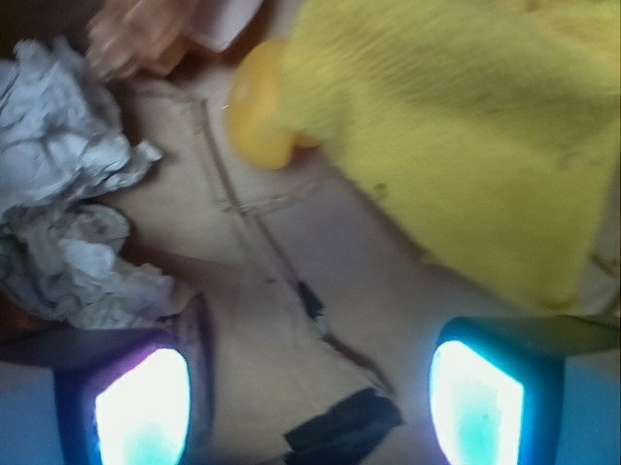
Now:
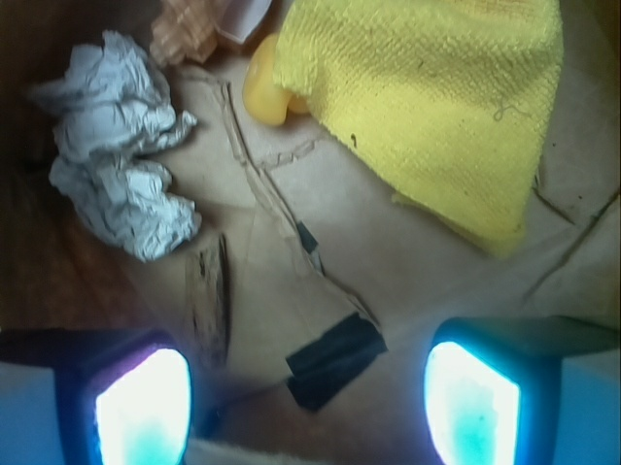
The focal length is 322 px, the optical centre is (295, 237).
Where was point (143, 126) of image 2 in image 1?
[82, 168]
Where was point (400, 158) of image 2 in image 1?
[446, 220]
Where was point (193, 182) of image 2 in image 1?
[160, 231]
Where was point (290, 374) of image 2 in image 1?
[288, 450]
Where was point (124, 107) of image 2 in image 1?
[52, 143]
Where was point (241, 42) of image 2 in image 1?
[221, 49]
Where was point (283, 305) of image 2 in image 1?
[280, 378]
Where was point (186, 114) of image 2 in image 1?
[144, 145]
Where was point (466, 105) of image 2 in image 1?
[528, 148]
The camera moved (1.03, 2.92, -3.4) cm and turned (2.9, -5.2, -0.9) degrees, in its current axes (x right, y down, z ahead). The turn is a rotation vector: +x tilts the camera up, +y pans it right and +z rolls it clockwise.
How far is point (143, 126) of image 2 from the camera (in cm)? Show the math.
Same point in image 1: (82, 168)
Lens distortion: too large to triangulate
Depth by eye ≈ 12.6 cm
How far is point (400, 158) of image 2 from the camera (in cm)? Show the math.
Same point in image 1: (446, 220)
Lens distortion: small
With the camera's turn undone = (446, 220) rotated by (-2.9, 5.2, 0.9) degrees = (483, 239)
Parallax in x = 483 − 400 = 83 px
Pixels from centre = 483 − 295 = 188 px
Depth = (focal length × move right − pixels from centre × move ahead) / parallax = (322 × 1.03 − 188 × (-3.4)) / 83 = (331.66 − (-639.2)) / 83 = 970.86 / 83 = 11.7 cm
